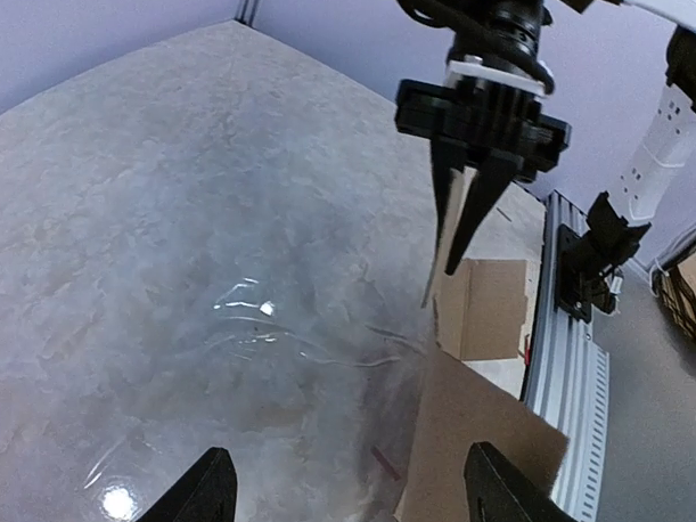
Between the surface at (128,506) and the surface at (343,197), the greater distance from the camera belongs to the surface at (343,197).
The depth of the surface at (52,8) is 0.343 m.
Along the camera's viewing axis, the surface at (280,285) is 0.367 m out.
